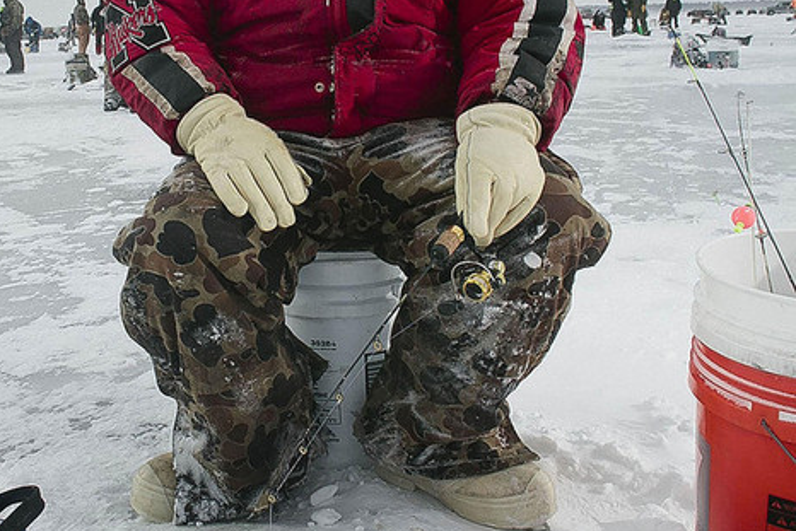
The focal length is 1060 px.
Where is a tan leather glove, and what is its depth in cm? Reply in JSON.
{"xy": [496, 168], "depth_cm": 151.0}
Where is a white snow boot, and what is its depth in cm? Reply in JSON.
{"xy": [489, 495], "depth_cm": 159.6}
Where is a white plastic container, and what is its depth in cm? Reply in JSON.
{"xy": [345, 332], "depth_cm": 177.5}
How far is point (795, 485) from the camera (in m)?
1.289
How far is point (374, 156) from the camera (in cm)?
170.8
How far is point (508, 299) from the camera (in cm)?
152.9
